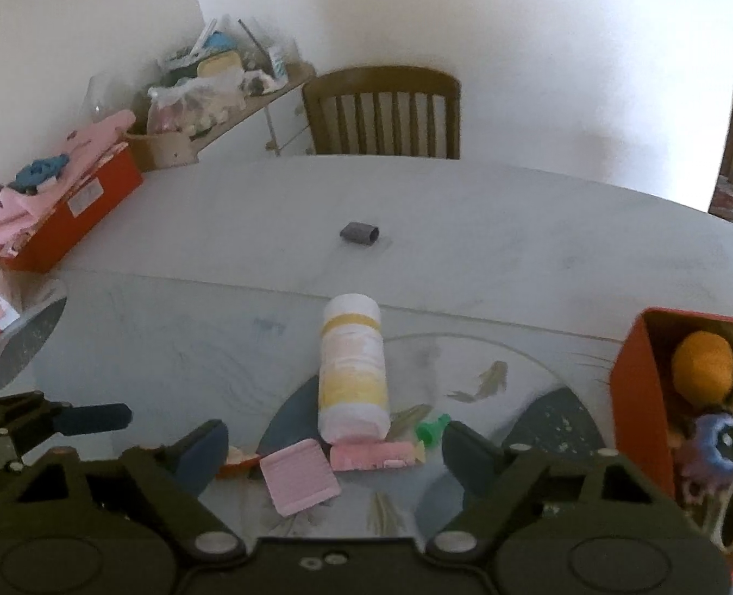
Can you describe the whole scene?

A white bottle with yellow bands stands on a pale table, with pink and green items near it and a small dark grey object farther back. Red boxes with assorted things in them sit on the left and right sides. Behind the table are a wooden chair, a cluttered cabinet top and a plain pale wall.

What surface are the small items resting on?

A pale tabletop

how about the surface at (389,231), is it farther than 40 in from the camera
Answer in JSON.

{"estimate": false}

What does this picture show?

A dark gripper reaches over a pale table holding a white and yellow bottle, some small colourful items and red boxes.

Range to the red box located at (639,391)? (Unit: inches) Answer in JSON.

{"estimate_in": 8.2}

Distance of the table located at (509,222) from the lens? (Unit: inches) Answer in JSON.

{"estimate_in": 16.6}

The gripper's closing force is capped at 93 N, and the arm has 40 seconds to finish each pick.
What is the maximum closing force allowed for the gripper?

The closing force is capped at 93 N.

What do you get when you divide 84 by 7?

12

